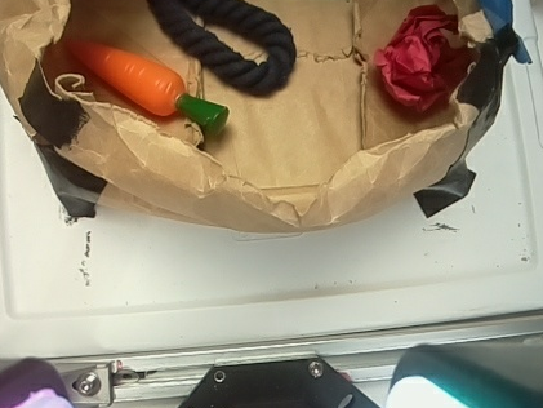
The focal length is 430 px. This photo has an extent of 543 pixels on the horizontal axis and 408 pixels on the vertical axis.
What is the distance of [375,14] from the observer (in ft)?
0.999

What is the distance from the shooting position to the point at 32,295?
266 millimetres

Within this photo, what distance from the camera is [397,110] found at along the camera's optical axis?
11.54 inches

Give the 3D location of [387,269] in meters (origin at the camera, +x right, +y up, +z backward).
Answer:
(0.077, -0.043, -0.288)

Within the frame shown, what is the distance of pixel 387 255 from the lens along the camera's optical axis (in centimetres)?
28.9

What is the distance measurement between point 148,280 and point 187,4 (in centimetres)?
19.7

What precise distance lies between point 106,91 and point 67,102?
0.440 feet

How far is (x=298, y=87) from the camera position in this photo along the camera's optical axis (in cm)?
29.7

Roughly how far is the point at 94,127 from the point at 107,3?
7.40 inches

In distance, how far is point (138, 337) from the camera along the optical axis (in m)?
0.266

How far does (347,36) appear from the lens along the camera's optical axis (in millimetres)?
305

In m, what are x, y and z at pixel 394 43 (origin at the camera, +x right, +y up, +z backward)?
(0.079, 0.104, -0.288)

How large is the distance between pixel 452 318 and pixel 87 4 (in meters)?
0.339

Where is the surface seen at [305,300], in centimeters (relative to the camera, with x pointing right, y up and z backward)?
(2.2, -6.2, -27.9)

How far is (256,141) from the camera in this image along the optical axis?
28.8 centimetres

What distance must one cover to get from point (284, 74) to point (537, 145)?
182 millimetres

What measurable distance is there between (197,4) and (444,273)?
0.250 metres

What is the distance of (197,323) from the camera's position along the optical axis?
0.271 m
